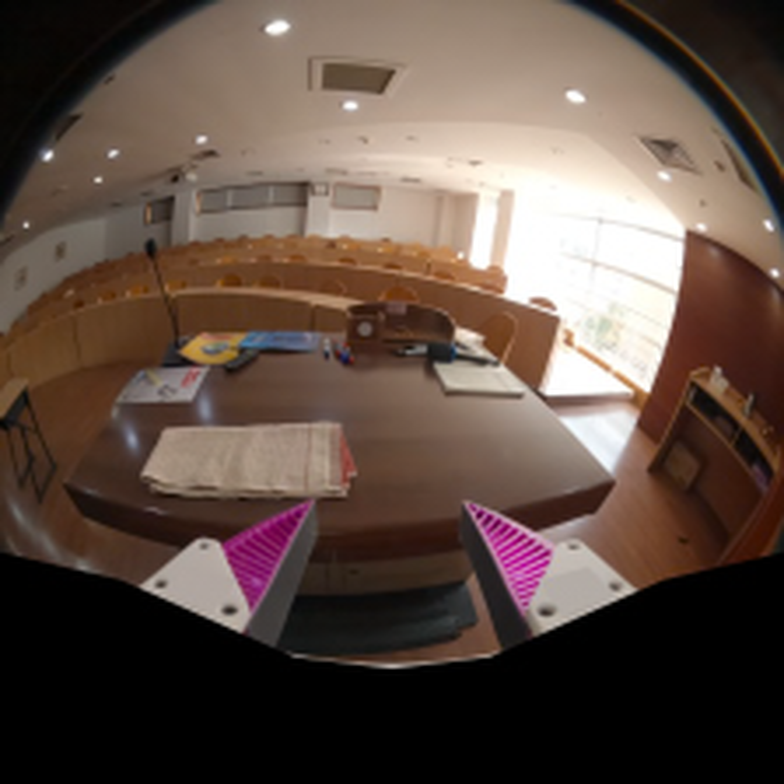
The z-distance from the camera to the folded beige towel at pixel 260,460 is 49.9 cm.
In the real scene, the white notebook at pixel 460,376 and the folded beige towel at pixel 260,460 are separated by 63.9 cm, point to point.
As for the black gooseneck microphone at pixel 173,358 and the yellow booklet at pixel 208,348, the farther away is the yellow booklet.
